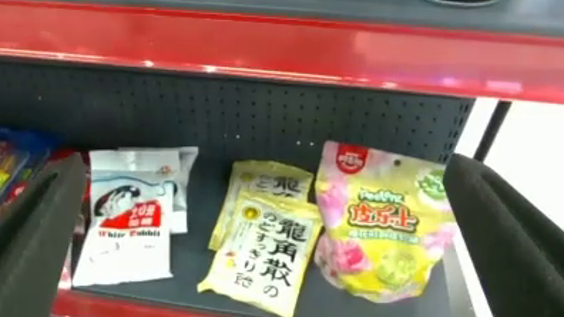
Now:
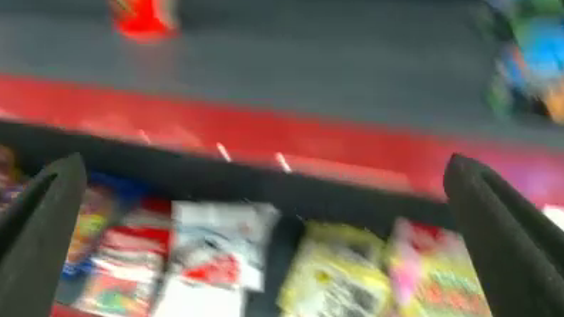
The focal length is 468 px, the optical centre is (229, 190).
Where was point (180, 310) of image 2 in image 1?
[104, 263]
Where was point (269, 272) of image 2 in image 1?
[191, 211]
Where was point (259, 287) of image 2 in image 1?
[184, 229]
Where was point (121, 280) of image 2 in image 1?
hidden
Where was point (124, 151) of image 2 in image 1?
[26, 100]
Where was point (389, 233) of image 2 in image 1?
[316, 164]
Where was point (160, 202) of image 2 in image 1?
[73, 154]
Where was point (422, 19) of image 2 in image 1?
out of view
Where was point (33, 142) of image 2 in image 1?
out of view
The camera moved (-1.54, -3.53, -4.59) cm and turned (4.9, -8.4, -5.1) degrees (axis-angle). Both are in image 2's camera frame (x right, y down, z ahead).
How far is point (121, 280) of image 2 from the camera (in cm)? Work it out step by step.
Same point in image 1: hidden, so can't triangulate
Depth ≈ 75.2 cm
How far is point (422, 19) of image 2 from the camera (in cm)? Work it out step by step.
Same point in image 1: out of view, so can't triangulate
Depth ≈ 51.5 cm
